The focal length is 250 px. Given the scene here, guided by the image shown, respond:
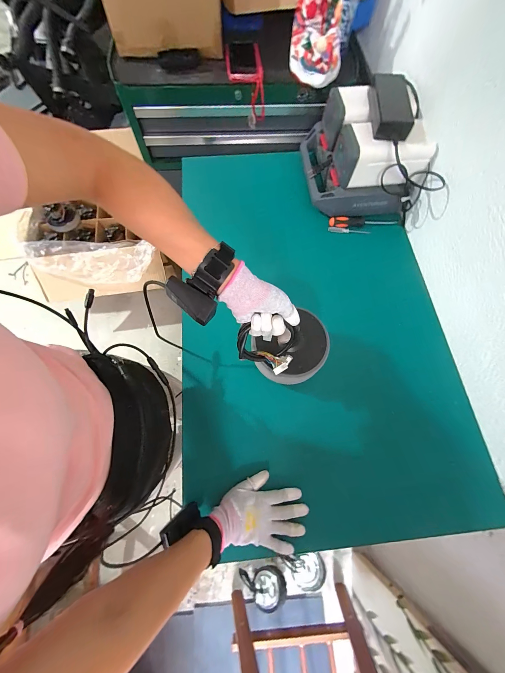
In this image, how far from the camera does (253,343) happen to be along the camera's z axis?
48.0 centimetres

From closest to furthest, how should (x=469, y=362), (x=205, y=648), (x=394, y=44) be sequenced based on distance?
(x=469, y=362), (x=394, y=44), (x=205, y=648)

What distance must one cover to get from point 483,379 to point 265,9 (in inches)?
40.44

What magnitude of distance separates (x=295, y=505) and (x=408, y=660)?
0.72 m

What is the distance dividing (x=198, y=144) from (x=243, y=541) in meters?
1.05

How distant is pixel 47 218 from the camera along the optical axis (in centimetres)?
105.4

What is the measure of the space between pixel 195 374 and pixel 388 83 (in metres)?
0.81

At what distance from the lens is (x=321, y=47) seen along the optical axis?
61.2 cm

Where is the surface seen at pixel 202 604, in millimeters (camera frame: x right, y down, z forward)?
(-198, 1064, 1009)

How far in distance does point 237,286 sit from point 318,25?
2.464 feet

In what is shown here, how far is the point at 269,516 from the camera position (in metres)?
0.44

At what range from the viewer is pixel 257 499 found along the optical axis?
446 millimetres

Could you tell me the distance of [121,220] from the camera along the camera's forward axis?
0.957 ft

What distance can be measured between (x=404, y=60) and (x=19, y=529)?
1204mm

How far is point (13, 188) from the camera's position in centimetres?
16.9

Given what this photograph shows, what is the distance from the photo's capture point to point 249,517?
43.0cm

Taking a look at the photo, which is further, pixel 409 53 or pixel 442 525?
pixel 409 53

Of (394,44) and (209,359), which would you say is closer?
(209,359)

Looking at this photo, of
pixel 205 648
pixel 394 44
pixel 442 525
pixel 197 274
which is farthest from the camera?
pixel 205 648

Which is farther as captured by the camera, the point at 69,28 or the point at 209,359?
the point at 69,28

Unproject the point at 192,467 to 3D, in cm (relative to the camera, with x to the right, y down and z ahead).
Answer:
(-11.6, 25.4, 49.1)

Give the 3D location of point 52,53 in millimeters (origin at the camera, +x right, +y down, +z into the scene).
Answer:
(-852, -1208, 1083)

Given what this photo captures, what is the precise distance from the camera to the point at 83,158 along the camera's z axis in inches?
9.27
